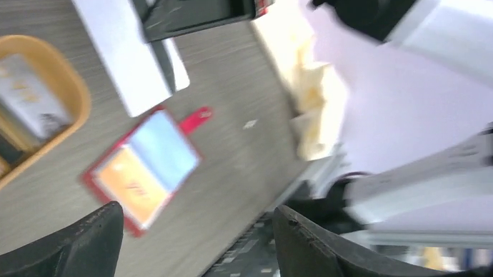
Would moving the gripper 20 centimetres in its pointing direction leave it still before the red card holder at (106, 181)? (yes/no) No.
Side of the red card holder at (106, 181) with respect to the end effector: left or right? Left.
